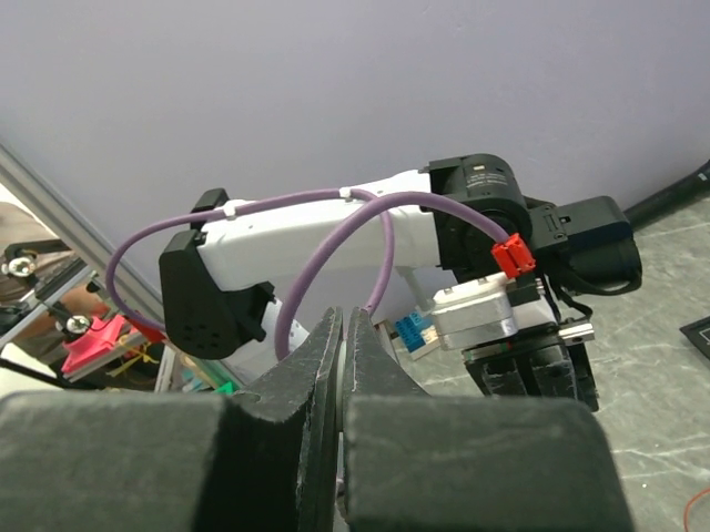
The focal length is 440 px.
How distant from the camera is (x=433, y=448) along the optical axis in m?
0.031

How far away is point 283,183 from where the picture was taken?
2.117ft

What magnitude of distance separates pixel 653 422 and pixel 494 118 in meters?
0.462

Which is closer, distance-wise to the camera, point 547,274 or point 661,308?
point 547,274

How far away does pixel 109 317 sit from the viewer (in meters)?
1.385

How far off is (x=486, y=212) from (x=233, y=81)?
1.408ft

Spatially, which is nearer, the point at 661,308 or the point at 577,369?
the point at 577,369

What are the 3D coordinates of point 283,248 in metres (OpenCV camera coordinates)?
(-0.060, -0.012, 0.324)

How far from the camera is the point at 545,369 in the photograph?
252mm

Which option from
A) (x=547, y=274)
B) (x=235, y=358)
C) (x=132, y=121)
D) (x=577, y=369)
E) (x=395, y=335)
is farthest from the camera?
(x=395, y=335)

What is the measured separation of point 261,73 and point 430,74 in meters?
0.234

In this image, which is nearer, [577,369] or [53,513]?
[53,513]

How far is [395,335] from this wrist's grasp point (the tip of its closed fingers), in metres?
0.668

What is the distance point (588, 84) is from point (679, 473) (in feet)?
1.781

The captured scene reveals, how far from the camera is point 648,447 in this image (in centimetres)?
49.4

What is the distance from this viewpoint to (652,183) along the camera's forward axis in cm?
78.4

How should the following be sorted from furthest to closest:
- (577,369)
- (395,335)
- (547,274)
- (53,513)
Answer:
(395,335) > (547,274) > (577,369) > (53,513)

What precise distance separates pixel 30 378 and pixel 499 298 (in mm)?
1634

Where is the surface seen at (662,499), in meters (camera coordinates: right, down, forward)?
(0.315, 0.247, 0.453)

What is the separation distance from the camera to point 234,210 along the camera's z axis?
34.3cm

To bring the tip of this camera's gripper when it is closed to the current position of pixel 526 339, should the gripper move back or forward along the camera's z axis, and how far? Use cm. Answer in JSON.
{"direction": "forward", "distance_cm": 11.3}

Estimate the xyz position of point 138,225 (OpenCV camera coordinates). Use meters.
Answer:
(-0.330, -0.057, 0.633)

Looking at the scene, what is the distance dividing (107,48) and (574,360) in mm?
601

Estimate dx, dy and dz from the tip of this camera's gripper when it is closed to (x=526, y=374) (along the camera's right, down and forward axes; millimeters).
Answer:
(104, 48, 114)

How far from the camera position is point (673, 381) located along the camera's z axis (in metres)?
0.533

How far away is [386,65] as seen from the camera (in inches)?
23.37

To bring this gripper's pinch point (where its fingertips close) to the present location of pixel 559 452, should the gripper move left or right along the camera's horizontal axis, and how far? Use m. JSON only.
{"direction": "right", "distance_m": 0.019}
